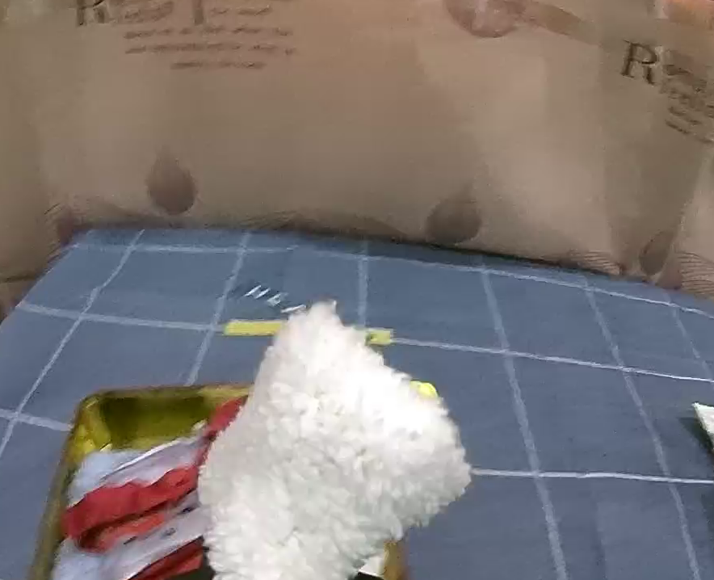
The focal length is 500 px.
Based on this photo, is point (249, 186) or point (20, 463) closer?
point (20, 463)

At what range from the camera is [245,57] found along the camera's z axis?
0.410 metres

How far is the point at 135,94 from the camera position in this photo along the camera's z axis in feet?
1.432

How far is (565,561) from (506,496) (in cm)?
5.8

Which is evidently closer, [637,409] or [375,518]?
[375,518]

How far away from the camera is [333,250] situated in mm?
514

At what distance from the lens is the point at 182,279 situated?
1.507 feet

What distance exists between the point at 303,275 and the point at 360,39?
232 mm

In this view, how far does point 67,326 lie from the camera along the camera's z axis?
0.383 meters

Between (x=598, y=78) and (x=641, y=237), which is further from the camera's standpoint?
(x=641, y=237)

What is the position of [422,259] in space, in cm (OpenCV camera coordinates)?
(6.9, -3.3, 52.0)

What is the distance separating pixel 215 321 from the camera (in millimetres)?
411

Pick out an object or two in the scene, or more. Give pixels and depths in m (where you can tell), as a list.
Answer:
- clothes (136, 512): 0.178 m
- gold tray (127, 415): 0.277 m
- fluffy white sock (328, 455)

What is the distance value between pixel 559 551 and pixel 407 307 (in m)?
0.250

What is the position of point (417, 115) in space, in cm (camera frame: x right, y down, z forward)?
(6.1, -16.7, 44.9)

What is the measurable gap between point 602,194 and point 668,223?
0.091 meters

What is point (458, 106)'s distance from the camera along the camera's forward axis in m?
0.445

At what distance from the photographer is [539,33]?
40.3 cm
